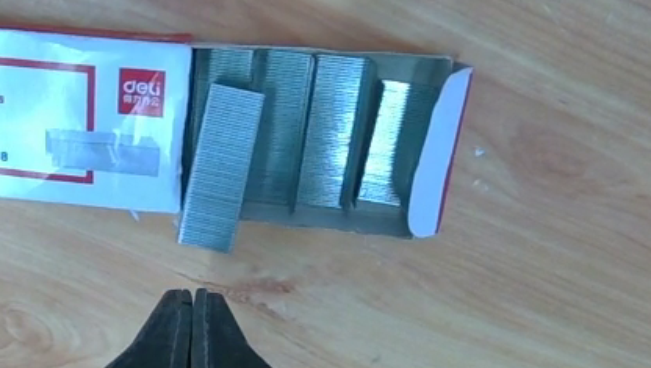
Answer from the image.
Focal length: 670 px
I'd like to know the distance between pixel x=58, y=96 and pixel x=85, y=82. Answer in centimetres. 0.7 centimetres.
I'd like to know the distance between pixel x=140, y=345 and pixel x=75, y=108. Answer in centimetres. 6.2 centimetres.
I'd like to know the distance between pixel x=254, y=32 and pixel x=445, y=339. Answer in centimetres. 9.1 centimetres.
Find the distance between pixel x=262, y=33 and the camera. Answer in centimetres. 15.0 centimetres.
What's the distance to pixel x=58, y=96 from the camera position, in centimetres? 13.9 centimetres.
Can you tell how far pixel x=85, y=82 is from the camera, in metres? 0.138 metres.
